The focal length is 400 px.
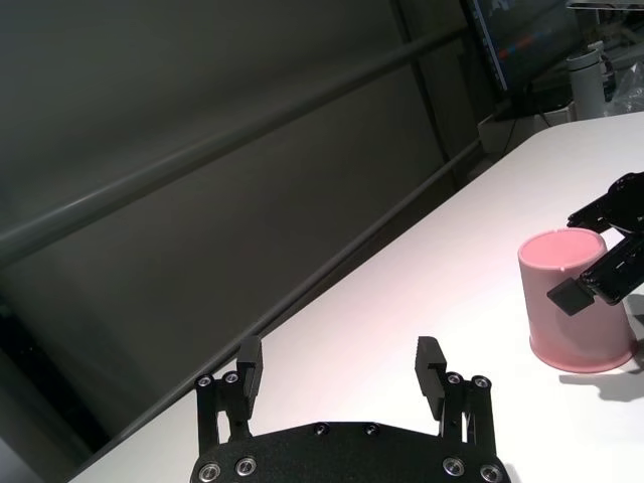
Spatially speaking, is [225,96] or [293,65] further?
[293,65]

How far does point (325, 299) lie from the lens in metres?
0.513

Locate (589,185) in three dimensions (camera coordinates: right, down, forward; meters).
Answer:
(0.342, -0.070, 0.493)

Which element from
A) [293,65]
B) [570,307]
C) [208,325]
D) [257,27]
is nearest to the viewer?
[570,307]

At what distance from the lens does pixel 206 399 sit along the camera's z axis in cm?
13.6

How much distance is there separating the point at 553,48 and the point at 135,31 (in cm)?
113.3

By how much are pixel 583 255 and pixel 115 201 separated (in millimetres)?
607

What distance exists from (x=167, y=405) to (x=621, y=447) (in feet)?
2.067

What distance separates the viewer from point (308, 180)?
110.2 cm

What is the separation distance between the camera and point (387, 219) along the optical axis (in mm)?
1041

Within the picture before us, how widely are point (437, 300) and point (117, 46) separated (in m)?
0.817

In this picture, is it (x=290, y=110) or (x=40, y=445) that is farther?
(x=290, y=110)

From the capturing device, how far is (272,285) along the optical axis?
103.4 cm

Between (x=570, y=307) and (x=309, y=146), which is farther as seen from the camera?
(x=309, y=146)

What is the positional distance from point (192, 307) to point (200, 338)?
7.8cm

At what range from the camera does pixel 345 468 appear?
9.6 centimetres

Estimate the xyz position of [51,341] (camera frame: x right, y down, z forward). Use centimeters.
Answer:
(-51.1, 19.3, 74.8)

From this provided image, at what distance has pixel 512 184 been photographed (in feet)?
1.941

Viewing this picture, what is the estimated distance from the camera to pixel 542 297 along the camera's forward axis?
0.863 ft

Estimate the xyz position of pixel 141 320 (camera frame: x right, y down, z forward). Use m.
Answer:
(-0.375, 0.169, 0.831)

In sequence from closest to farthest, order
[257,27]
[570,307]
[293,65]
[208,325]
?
[570,307]
[208,325]
[257,27]
[293,65]

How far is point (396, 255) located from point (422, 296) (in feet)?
0.390

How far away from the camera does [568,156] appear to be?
0.597 m
